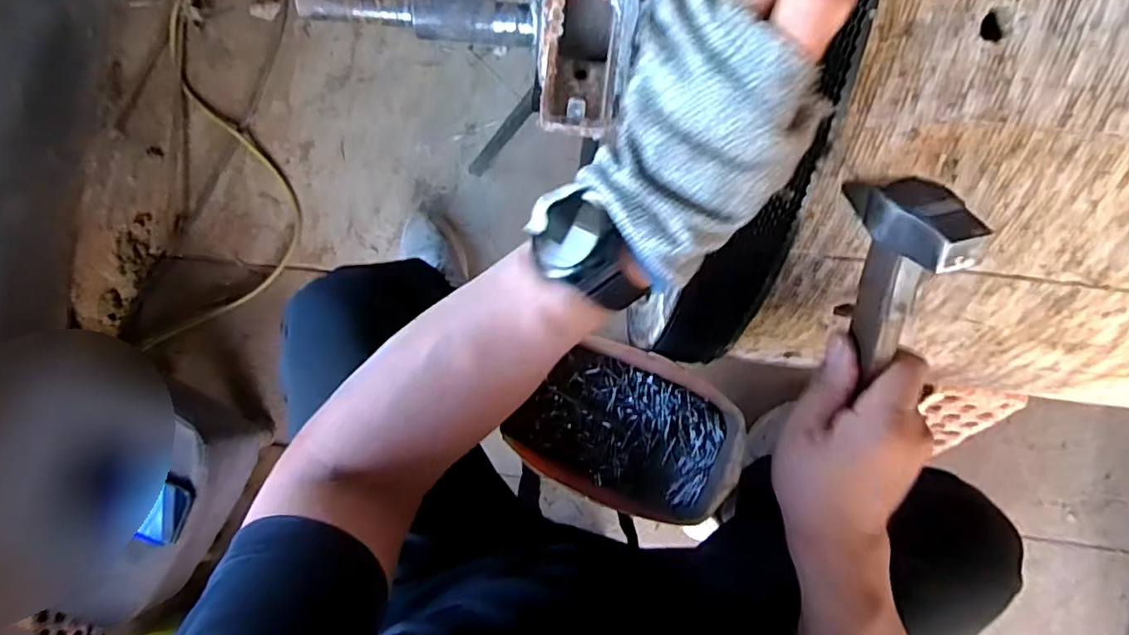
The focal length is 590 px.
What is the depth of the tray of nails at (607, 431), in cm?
54.6
